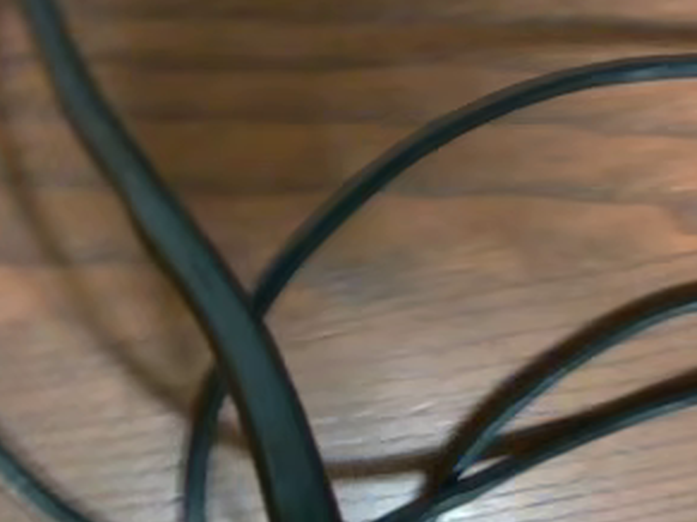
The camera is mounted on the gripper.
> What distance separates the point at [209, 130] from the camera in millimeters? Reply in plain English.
Relative to the camera, the point at [209, 130] sits at a depth of 161 mm.
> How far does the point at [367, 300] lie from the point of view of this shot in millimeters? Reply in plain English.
Measured from the camera, the point at [367, 300] is 163 mm away.
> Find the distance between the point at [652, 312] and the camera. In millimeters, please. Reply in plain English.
The camera is separated from the point at [652, 312] by 166 mm.
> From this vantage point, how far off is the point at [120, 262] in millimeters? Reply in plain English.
In this image, the depth of the point at [120, 262] is roughly 161 mm.
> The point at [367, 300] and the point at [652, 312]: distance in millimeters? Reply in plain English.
The actual distance between the point at [367, 300] and the point at [652, 312] is close to 63 mm.
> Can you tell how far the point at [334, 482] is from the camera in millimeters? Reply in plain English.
The estimated depth of the point at [334, 482] from the camera is 164 mm.
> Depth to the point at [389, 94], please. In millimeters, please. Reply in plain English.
The photo places the point at [389, 94] at a depth of 163 mm.
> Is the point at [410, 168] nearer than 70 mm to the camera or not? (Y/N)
N
